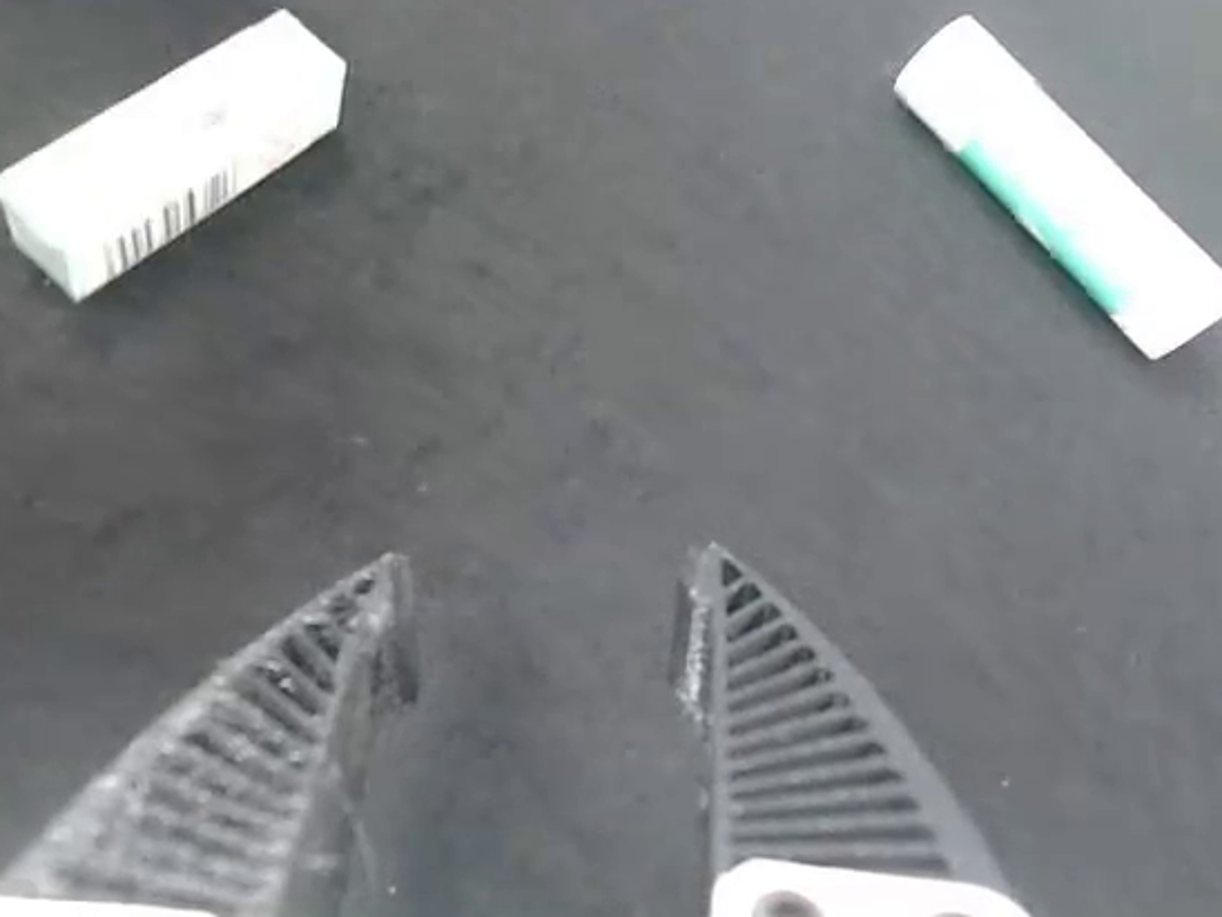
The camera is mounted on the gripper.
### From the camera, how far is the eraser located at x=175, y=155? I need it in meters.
~0.160 meters

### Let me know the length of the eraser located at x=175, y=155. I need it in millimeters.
~61 millimeters

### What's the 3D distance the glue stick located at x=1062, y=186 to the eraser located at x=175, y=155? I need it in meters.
~0.174 meters

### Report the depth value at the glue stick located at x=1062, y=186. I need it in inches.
~8.2 inches

